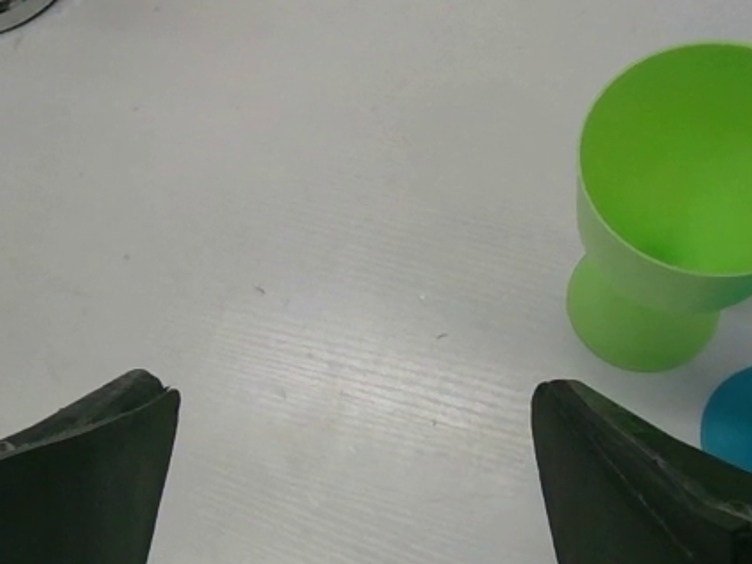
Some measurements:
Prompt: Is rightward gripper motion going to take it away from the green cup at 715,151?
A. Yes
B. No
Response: B

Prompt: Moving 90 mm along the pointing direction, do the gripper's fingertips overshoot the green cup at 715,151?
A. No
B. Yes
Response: A

